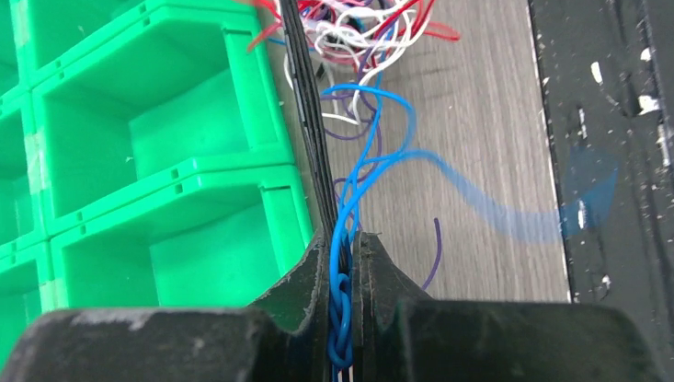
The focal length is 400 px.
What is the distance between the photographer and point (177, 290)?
341mm

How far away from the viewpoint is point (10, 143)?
0.365m

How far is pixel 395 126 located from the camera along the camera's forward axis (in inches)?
11.23

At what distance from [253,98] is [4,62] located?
13.38 inches

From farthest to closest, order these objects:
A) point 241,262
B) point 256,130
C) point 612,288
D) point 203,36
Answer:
point 241,262 > point 203,36 > point 256,130 > point 612,288

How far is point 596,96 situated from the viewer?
0.777 ft

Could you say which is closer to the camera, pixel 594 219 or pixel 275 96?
pixel 594 219

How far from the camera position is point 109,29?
0.950 ft

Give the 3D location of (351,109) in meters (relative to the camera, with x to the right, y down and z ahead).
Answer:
(0.012, -0.061, 0.298)

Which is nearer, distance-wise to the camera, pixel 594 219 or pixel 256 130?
pixel 594 219

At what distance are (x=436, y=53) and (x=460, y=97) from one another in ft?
0.122

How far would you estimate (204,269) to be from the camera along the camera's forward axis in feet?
1.093

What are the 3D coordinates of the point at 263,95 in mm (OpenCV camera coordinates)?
(-52, -68, 285)

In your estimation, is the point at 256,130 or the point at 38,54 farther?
the point at 38,54

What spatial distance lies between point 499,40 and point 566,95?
58mm

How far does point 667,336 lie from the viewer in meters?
0.210

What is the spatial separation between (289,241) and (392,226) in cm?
7.2

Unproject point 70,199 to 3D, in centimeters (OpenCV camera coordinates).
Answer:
(-20.1, 0.6, 30.8)

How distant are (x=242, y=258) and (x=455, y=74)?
0.213 meters

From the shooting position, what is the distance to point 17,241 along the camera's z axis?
1.000 ft

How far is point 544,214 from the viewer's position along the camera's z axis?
0.241 meters

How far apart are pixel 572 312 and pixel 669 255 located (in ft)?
0.811

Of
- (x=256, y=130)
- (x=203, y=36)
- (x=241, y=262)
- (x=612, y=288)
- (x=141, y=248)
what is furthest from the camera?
(x=141, y=248)
